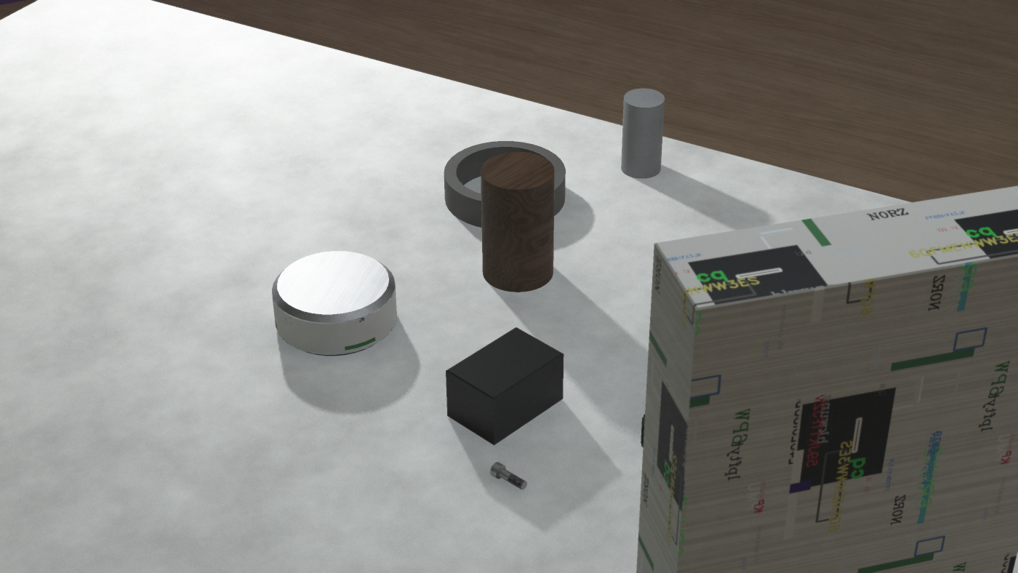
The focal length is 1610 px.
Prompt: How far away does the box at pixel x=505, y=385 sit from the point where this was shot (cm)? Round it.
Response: It's 101 cm away.

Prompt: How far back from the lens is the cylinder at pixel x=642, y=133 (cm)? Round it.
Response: Depth: 127 cm.

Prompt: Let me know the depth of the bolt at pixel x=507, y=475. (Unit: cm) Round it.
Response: It's 99 cm away.

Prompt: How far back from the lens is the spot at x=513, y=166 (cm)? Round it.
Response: The camera is 114 cm from the spot at x=513, y=166.

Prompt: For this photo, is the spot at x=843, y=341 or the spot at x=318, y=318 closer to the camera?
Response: The spot at x=843, y=341, I think.

